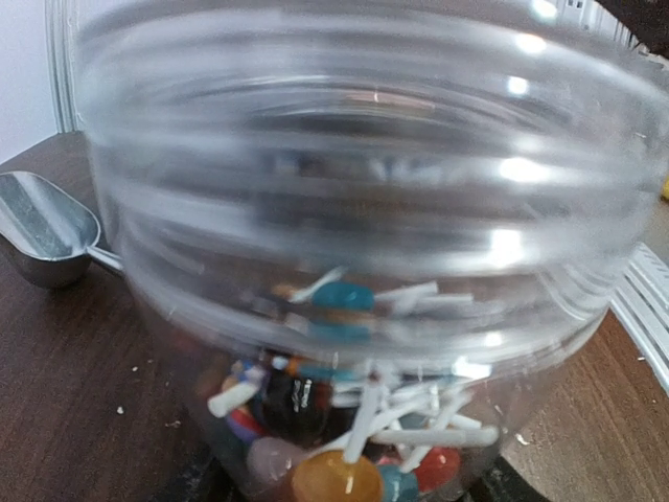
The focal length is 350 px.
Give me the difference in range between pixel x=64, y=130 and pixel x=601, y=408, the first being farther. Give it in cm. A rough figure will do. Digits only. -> 36
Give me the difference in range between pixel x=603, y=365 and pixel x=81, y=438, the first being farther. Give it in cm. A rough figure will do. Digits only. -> 5
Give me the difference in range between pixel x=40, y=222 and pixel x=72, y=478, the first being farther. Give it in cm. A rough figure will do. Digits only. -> 8
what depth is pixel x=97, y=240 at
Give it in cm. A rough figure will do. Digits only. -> 16
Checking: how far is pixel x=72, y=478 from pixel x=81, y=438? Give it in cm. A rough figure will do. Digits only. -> 2
